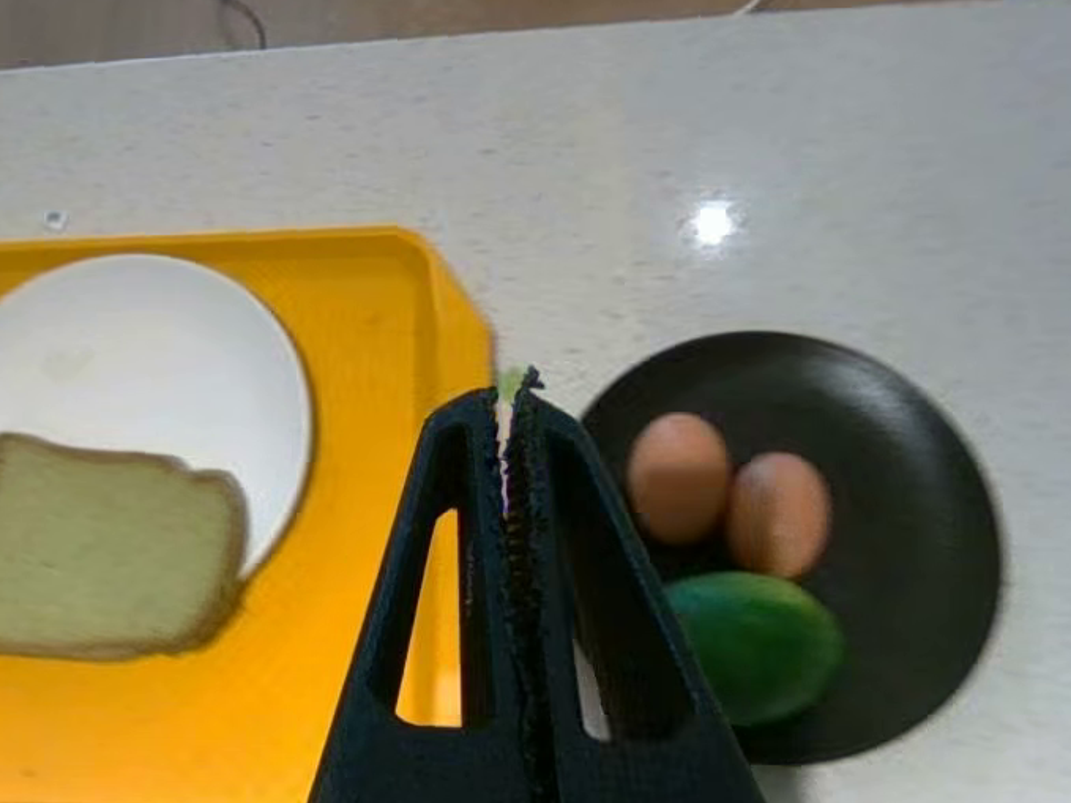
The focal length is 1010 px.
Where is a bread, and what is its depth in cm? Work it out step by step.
Position in the image: (100, 551)
Edge pixels: (77, 657), (108, 451)
Size in the image = √((108 - 77)² + (657 - 451)²) = 208 px
Real size ≈ 10.1 cm
Depth = focal length · real size / size in the image = 1010 · 10.1 / 208 = 49.0 cm
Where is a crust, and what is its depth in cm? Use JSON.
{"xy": [100, 650], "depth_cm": 46.3}
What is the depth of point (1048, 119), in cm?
54.5
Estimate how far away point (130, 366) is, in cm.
53.2
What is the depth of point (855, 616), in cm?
46.5
